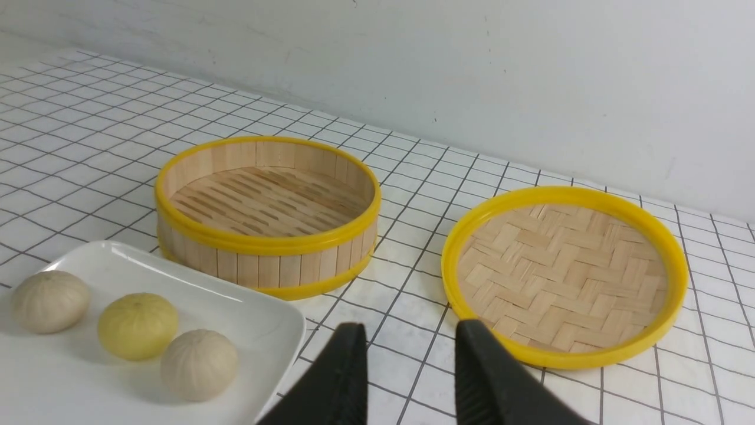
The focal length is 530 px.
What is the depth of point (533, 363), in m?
0.45
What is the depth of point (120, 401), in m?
0.38
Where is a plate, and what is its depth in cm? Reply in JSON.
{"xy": [69, 384], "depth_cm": 38.4}
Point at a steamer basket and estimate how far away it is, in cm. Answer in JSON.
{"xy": [268, 199], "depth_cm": 59.6}
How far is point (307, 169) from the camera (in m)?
0.65
